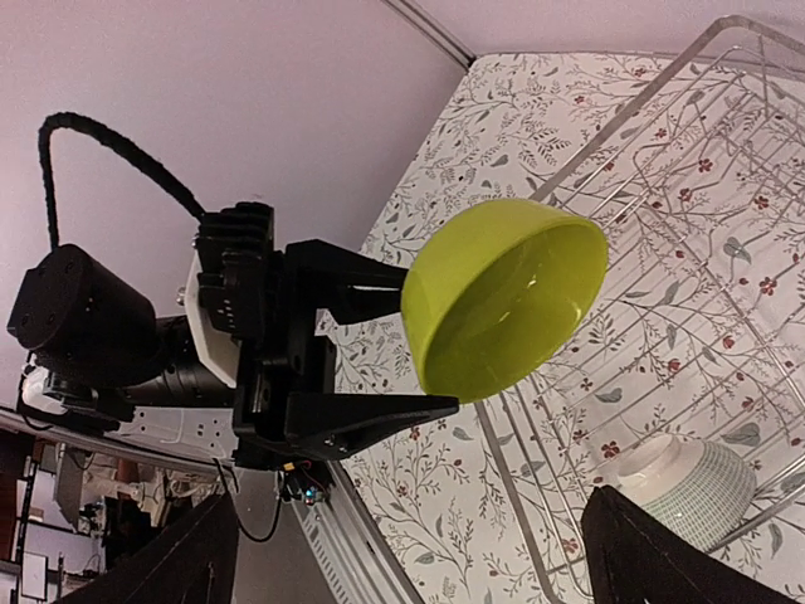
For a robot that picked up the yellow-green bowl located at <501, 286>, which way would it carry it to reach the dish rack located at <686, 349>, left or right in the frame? Right
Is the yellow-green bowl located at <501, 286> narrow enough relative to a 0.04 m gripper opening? No
